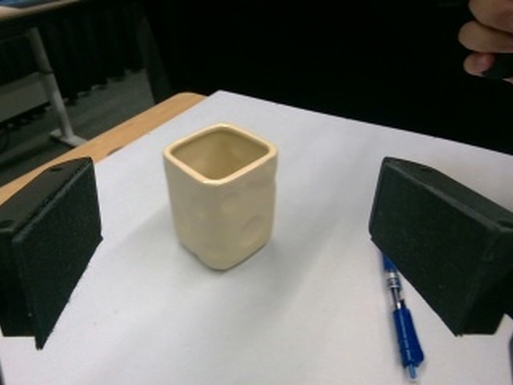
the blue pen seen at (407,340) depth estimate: 10 inches
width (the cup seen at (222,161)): 4 inches
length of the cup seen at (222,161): 5 inches
